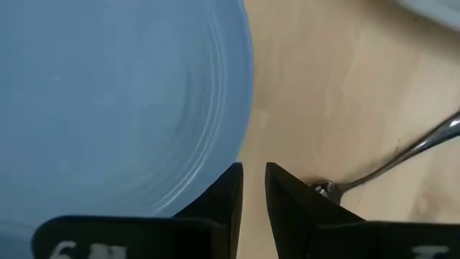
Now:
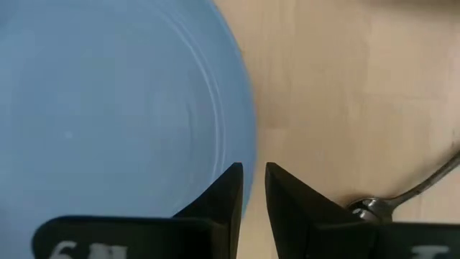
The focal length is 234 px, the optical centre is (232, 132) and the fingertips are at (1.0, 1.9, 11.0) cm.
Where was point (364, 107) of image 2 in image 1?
[339, 106]
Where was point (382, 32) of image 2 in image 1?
[366, 44]
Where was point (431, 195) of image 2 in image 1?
[372, 186]
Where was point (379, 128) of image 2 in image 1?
[346, 126]
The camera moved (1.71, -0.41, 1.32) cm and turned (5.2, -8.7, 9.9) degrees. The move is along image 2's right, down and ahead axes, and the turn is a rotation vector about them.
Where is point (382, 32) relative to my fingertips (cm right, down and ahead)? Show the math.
In image 1: (366, 44)
Lens distortion: small
With the camera's turn undone = (366, 44) rotated by (-5.2, 8.7, -9.9) degrees = (395, 34)
Parallax in x = 395 − 382 = 13 px
Pixels from centre = 395 − 232 = 163 px
Depth = (focal length × move right − pixels from centre × move ahead) / parallax = (234 × 1.71 − 163 × 1.32) / 13 = (400.14 − 215.16) / 13 = 184.98 / 13 = 14.2 cm
Right of the camera = (x − centre x) × depth / focal length = (382 − 232) × 14.2 / 234 = 9.1 cm
Down from the camera = (y − centre y) × depth / focal length = (32 − 132) × 14.2 / 234 = -6.1 cm
From the fingertips = (right, down, depth) − fingertips = (9.1, -6.1, 14.2) − (1.0, 1.9, 11.0) = (8.1, -8.0, 3.2) cm
Between the fingers? no
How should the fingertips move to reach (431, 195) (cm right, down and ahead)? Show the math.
In image 1: (372, 186)
Lens distortion: small, but there's too little parallax to triangulate reliably
Depth ≈ 15.3 cm
Right of the camera ≈ 13.3 cm
Down from the camera ≈ 4.2 cm
From the fingertips = (right, down, depth) − fingertips = (13.3, 4.2, 15.3) − (1.0, 1.9, 11.0) = (12.3, 2.3, 4.3) cm
Between the fingers? no
